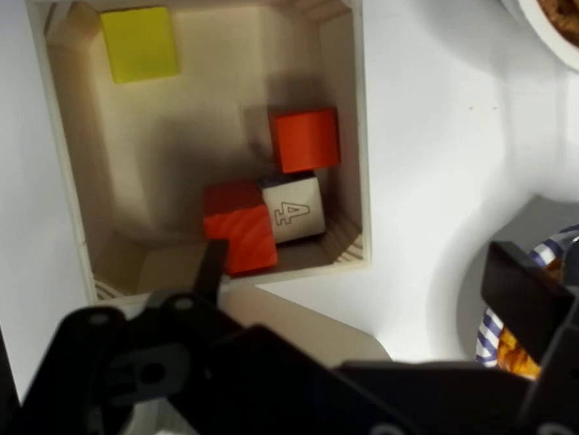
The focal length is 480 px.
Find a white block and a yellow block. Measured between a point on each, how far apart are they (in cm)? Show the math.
White block: pixel (294, 209), depth ≈ 24.5 cm
Yellow block: pixel (141, 45), depth ≈ 21.6 cm
Difference across the image ≈ 10.3 cm
Depth difference = 24.5 - 21.6 = 2.9 cm
Total distance = √(difference across the image² + depth difference²) = √(10.3² + 2.9²) = 10.7 cm
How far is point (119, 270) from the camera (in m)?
0.232
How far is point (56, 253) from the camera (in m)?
0.265
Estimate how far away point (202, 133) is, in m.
0.260
